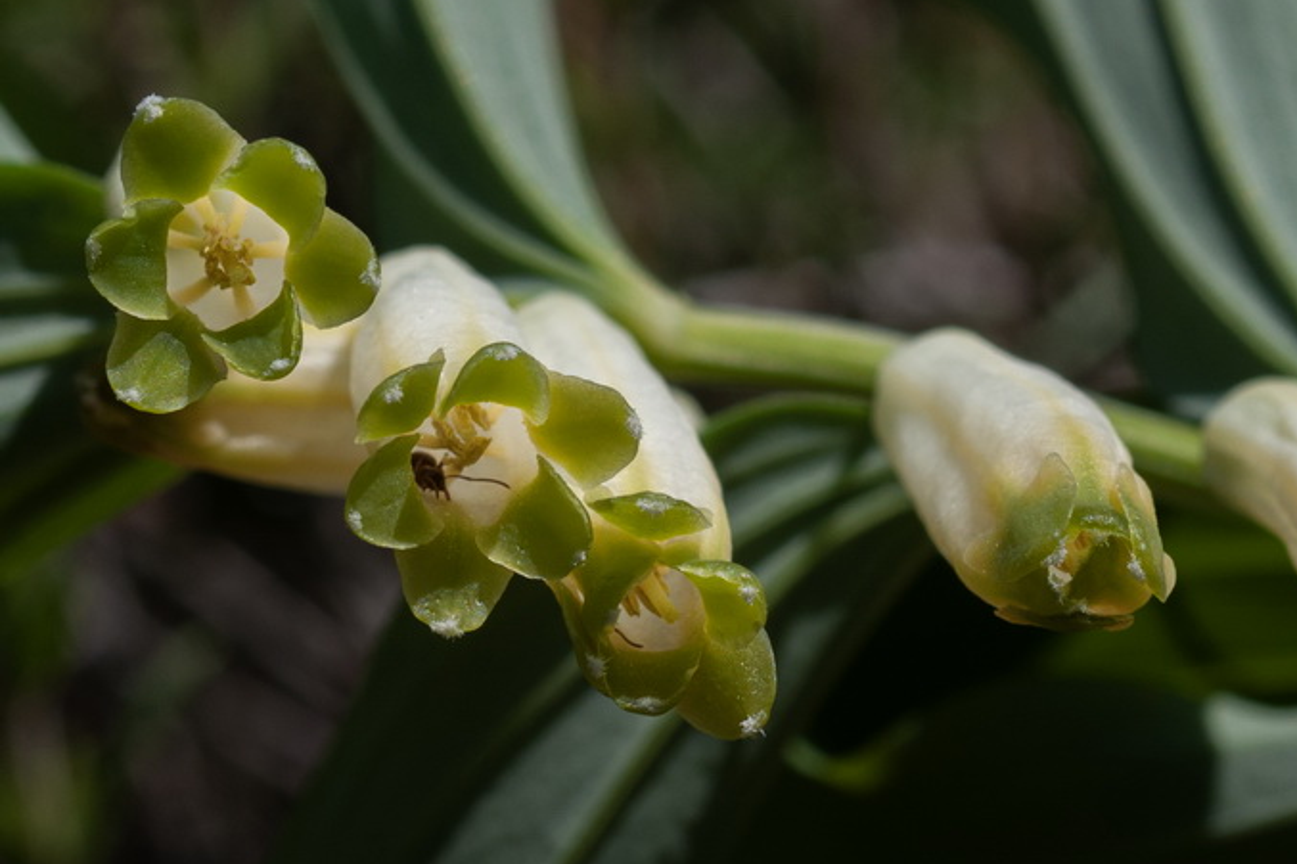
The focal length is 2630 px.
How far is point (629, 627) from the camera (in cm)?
8.2
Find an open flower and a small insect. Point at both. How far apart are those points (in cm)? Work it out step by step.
Open flower: pixel (656, 550), depth ~ 8.0 cm
Small insect: pixel (439, 476), depth ~ 8.2 cm
Gap across the image ~ 0.7 cm
Depth gap = 8.2 - 8.0 = 0.2 cm
Distance = sqrt(gap across the image**2 + depth gap**2) = sqrt(0.7**2 + 0.2**2) = 0.7 cm
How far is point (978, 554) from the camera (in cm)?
8.5
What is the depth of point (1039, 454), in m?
0.086
